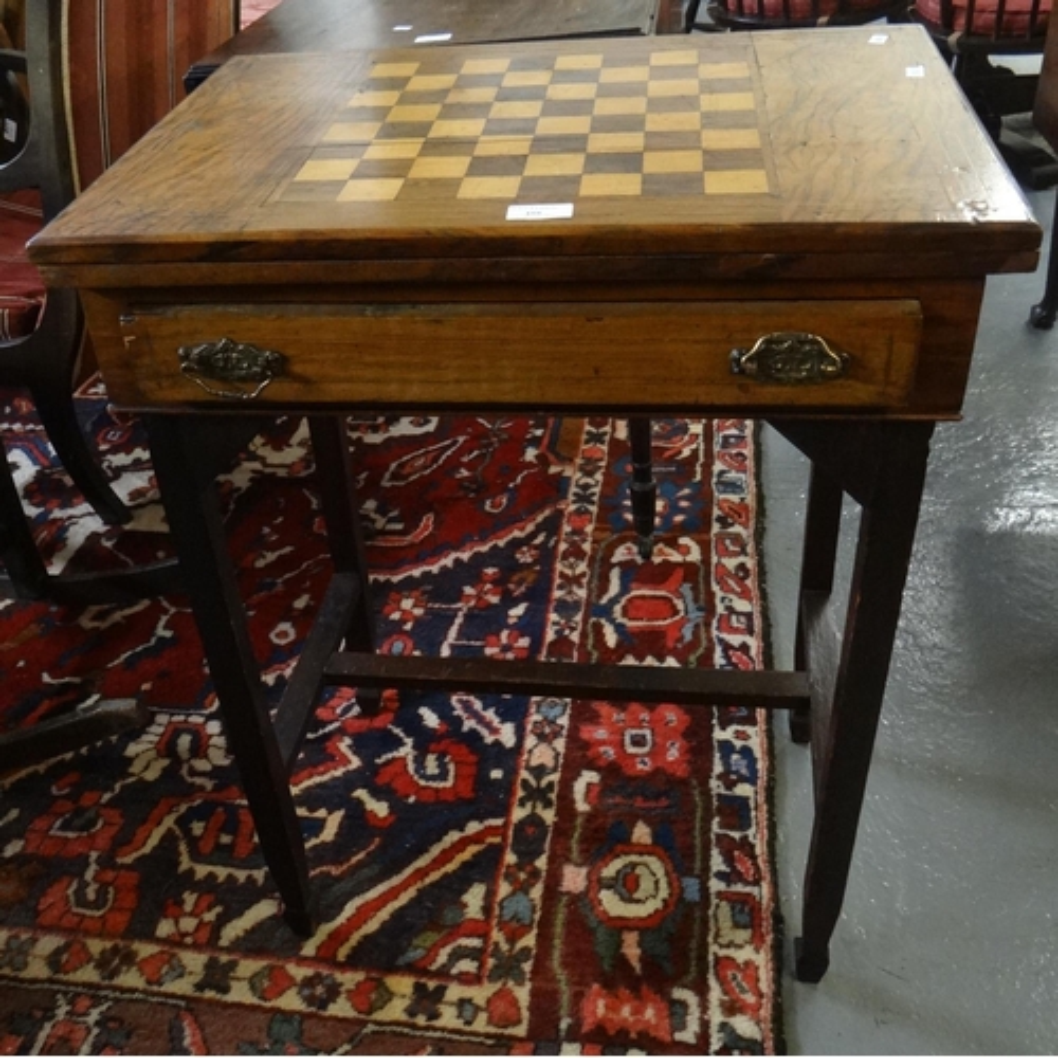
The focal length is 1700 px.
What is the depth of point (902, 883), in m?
1.654
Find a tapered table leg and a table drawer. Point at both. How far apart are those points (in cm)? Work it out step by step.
Tapered table leg: pixel (860, 678), depth ≈ 133.5 cm
Table drawer: pixel (530, 356), depth ≈ 119.1 cm
Difference in the image plane ≈ 35.3 cm
Depth difference = 133.5 - 119.1 = 14.4 cm
Total distance = √(difference in the image plane² + depth difference²) = √(35.3² + 14.4²) = 38.1 cm
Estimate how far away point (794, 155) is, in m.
1.223
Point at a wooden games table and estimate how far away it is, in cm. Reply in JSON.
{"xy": [582, 305], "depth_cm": 116.9}
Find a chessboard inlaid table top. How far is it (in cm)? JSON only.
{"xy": [568, 153], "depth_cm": 126.0}
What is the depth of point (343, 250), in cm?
116.3
